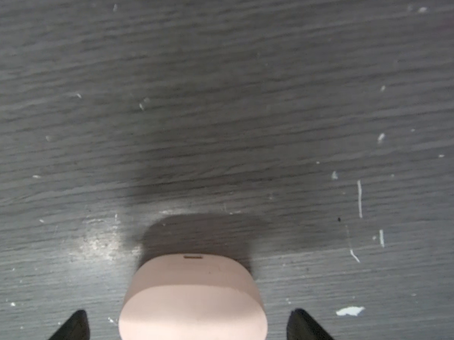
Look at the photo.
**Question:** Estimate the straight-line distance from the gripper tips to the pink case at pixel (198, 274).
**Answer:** 0.6 in

